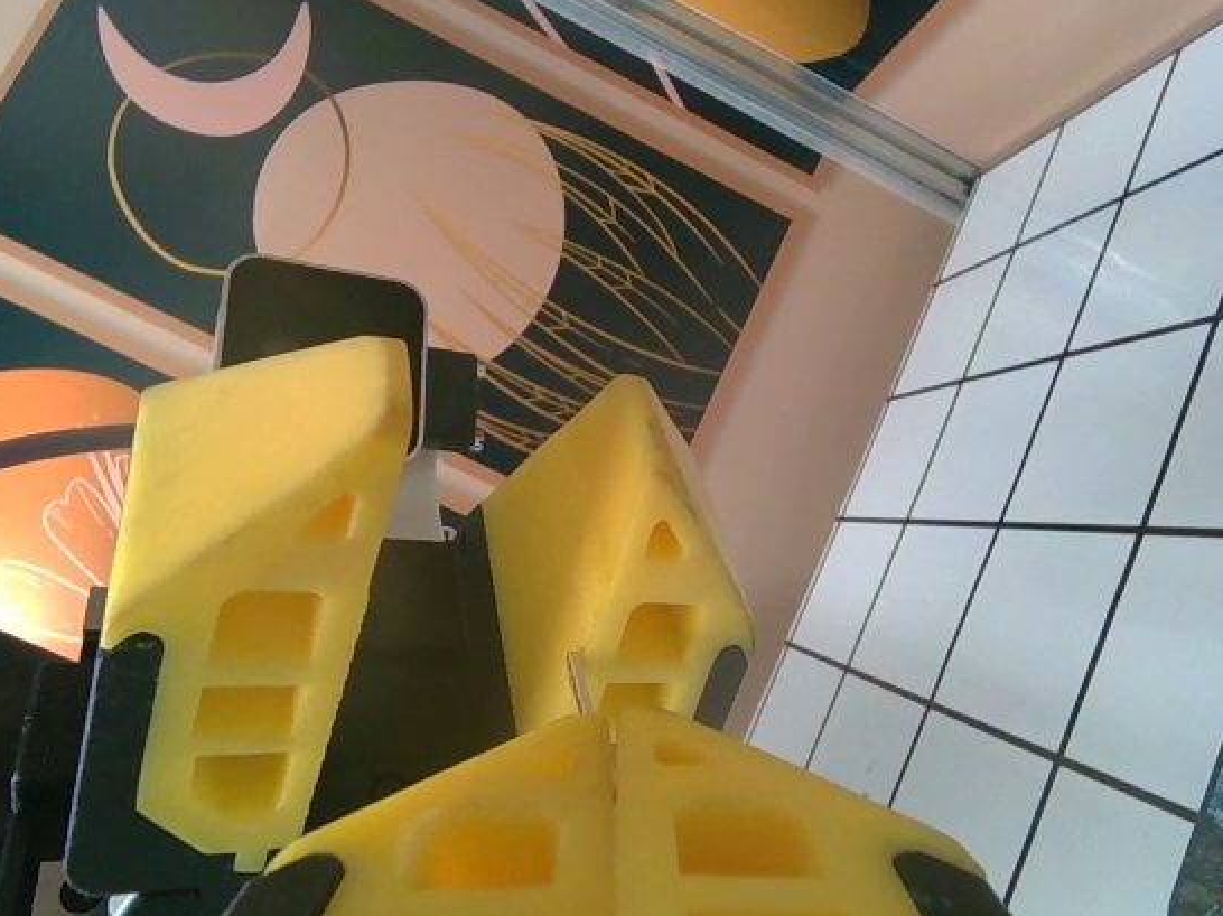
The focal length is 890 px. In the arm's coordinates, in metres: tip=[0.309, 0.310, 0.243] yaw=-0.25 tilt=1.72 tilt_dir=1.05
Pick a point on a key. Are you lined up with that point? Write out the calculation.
Key: pixel (579, 675)
Spot straight below the gripper: (614, 759)
Offset right in the image ~ -0.002 m
Offset up in the image ~ 0.021 m
Image right, in the arm's axes = (cos(yaw), sin(yaw)) = (cos(-0.25), sin(-0.25)) = (0.969, -0.247)
Image up, in the arm's axes = (-sin(yaw), cos(yaw)) = (0.247, 0.969)
Move = offset right * image right + offset up * image up = -0.002 * (0.969, -0.247) + 0.021 * (0.247, 0.969) = (0.003, 0.021) m
New position = tip + move = (0.309, 0.310) + (0.003, 0.021) = (0.312, 0.331) m
Distance to move = sqrt(0.003**2 + 0.021**2) = 0.021 m
Lined up (within 0.02 m)? 0.021 >= 0.02, so no
